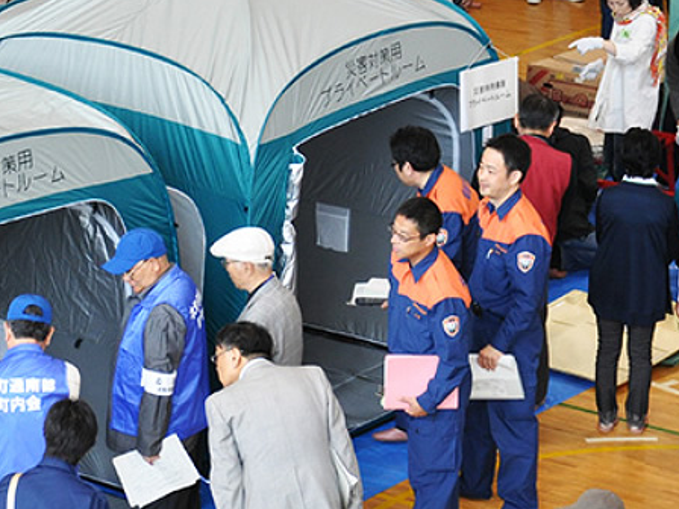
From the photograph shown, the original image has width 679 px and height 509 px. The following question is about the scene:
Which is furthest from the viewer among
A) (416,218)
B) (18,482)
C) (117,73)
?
(117,73)

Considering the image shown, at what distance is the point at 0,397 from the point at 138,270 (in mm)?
980

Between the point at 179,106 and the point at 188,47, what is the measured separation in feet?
1.26

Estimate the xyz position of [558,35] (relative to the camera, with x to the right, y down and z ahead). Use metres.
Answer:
(2.01, -2.01, 18.16)

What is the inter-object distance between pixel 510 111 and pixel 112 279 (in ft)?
8.53

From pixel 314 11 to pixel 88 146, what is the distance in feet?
6.52

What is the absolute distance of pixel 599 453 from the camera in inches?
413

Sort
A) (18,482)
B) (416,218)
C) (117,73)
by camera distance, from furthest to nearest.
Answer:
(117,73), (416,218), (18,482)

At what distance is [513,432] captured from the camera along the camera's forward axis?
31.2 feet

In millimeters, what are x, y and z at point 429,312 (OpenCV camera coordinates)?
(396, 256, 8647)

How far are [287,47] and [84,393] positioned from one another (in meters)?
2.03

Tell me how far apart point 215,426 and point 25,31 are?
3.67 meters

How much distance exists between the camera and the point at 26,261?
9971 millimetres

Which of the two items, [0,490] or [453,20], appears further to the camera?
[453,20]

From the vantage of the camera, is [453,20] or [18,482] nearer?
[18,482]

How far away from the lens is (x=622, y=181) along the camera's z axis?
33.5 ft

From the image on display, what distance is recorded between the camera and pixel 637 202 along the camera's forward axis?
10003mm

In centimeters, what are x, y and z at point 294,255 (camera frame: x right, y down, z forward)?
(-24, 0, 1043)

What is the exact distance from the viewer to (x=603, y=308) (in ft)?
33.9

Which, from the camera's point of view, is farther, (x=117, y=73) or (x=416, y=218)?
(x=117, y=73)

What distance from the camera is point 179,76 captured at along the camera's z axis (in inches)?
390

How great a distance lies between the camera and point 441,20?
1079 cm

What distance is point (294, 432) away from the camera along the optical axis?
24.8 feet
